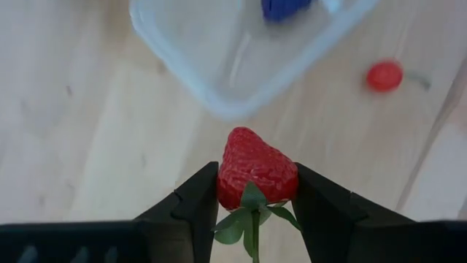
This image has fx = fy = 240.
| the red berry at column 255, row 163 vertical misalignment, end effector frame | 1.3 centimeters up |
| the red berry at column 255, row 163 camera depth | 9.2 centimeters |
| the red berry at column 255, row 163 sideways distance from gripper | 0.2 centimeters to the left |
